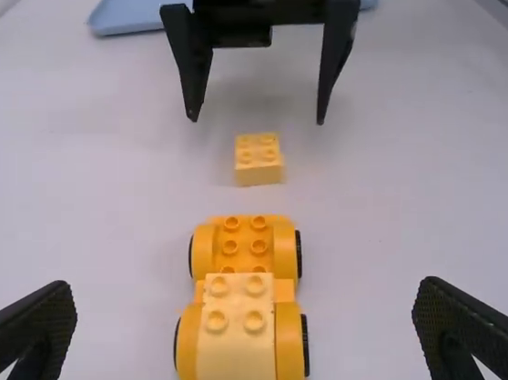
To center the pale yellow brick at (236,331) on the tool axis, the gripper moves 0.4 cm left and 5.4 cm down.
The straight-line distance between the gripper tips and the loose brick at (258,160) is 15.9 cm.
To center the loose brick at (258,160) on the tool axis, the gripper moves 1.0 cm right and 3.0 cm down.
